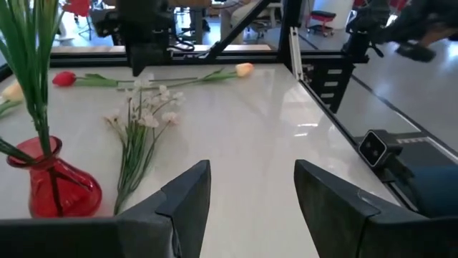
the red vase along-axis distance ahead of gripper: 0.106 metres.
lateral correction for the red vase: Left.
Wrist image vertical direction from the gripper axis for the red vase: Down.
